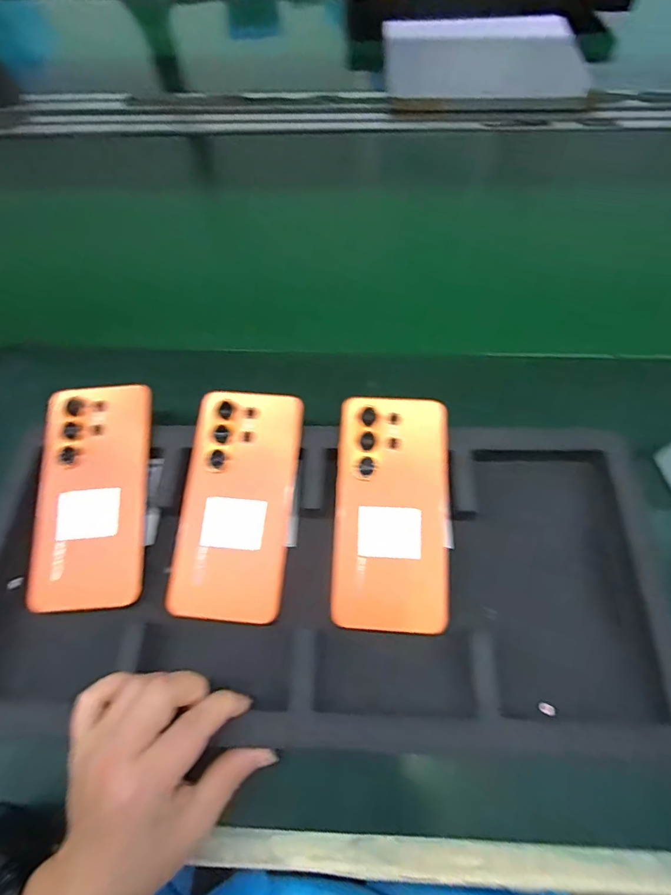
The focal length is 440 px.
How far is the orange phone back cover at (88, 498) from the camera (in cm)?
33.5
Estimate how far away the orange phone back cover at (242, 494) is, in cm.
33.1
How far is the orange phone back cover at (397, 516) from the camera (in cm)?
32.7
